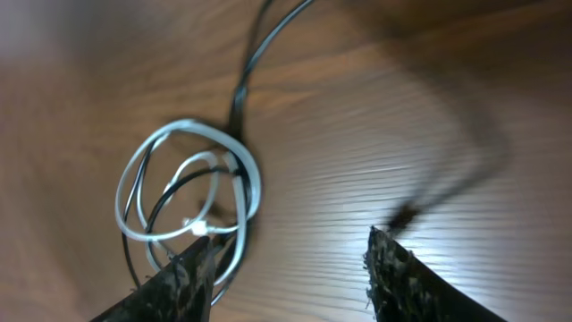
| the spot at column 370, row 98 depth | 0.178 m. |
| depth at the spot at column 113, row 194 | 0.337 m. |
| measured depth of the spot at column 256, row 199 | 0.235 m. |
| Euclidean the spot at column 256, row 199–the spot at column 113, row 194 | 0.205 m. |
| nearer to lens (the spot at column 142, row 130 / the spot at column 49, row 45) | The spot at column 142, row 130. |
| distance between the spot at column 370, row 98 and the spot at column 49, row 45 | 0.377 m. |
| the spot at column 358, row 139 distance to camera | 0.187 m. |
